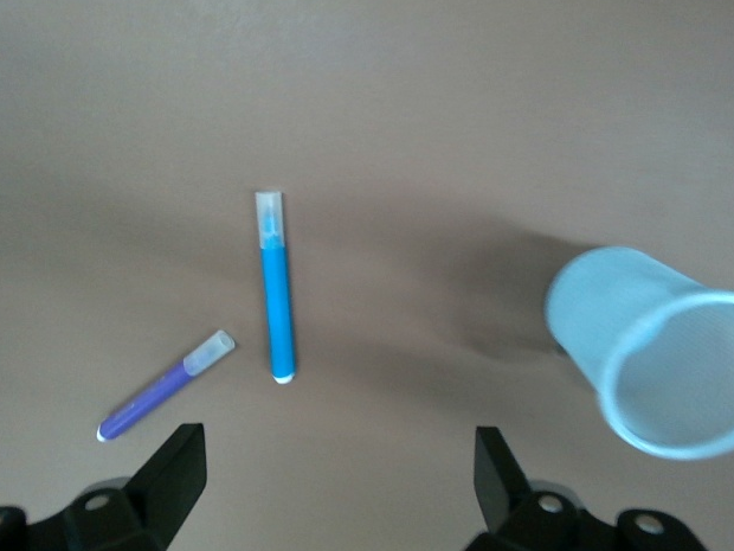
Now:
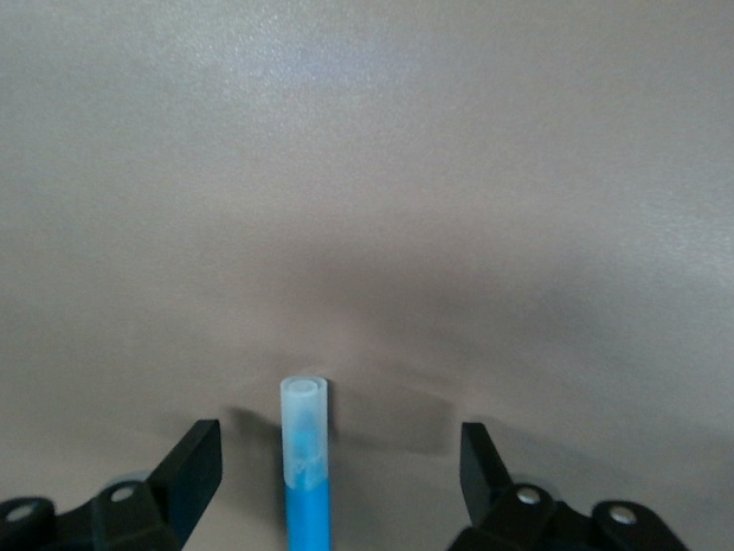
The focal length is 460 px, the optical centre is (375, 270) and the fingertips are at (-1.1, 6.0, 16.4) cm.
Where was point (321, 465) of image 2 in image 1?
[280, 237]
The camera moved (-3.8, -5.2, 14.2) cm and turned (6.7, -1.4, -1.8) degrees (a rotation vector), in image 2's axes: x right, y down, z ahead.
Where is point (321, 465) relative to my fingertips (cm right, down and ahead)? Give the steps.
Same point in image 1: (280, 237)
Lens distortion: small
Corrected for the turn = (280, 237) rotated by (-6.7, 1.4, 1.8) degrees = (292, 288)
Shift in y = 288 - 465 = -177 px
Pixels from centre = 288 - 270 = 18 px
Depth = (focal length * move down - pixels from centre * move ahead) / shift = (460 * (-5.2) - 18 * 14.2) / (-177) = (-2392 - 255.6) / (-177) = -2647.6 / (-177) = 15.0 cm
Right of the camera = (x - centre x) * depth / focal length = (321 - 375) * 15.0 / 460 = -1.8 cm
Down from the camera = (y - centre y) * depth / focal length = (465 - 270) * 15.0 / 460 = 6.4 cm
Offset = (right, down, depth) - fingertips = (-1.8, 6.4, 15.0) - (-1.1, 6.0, 16.4) = (-0.7, 0.4, -1.4) cm
Between the fingers? yes
